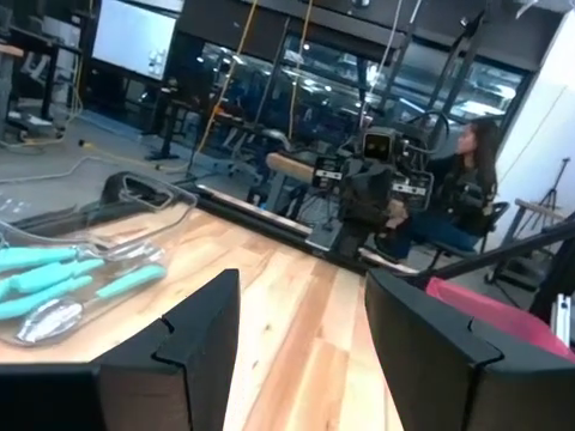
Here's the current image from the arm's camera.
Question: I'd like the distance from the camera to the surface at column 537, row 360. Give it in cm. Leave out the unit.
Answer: 6.1

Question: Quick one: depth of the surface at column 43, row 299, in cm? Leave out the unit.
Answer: 34.5

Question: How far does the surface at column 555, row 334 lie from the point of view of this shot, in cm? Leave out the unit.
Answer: 63.5

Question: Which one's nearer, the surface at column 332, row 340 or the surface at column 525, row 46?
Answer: surface at column 332, row 340

